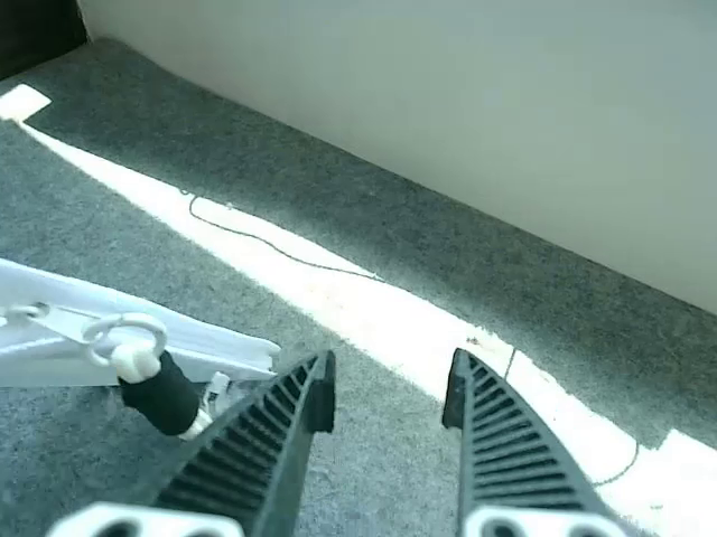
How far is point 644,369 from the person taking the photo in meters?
0.375

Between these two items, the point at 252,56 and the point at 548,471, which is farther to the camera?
the point at 252,56

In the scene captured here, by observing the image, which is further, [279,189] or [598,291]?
[279,189]

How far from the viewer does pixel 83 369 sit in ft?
0.622

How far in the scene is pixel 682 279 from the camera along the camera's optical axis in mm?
405

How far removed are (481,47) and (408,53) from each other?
0.206ft

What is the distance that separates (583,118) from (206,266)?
30.9cm

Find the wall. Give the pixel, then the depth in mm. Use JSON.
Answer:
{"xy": [448, 112], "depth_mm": 421}

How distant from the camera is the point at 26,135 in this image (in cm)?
49.9

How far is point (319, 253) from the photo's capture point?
1.402ft

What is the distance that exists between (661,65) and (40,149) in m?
0.528

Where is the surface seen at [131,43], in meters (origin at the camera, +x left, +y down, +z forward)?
(0.282, -0.266, 0.595)

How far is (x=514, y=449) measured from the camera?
91 mm

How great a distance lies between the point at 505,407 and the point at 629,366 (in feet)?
1.051

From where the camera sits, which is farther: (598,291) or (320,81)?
(320,81)

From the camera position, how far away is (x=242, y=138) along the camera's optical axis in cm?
51.6

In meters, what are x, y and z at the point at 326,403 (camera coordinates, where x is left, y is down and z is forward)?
(0.010, 0.031, 0.115)

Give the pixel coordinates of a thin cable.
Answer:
(280, 251)

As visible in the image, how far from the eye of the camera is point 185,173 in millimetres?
479
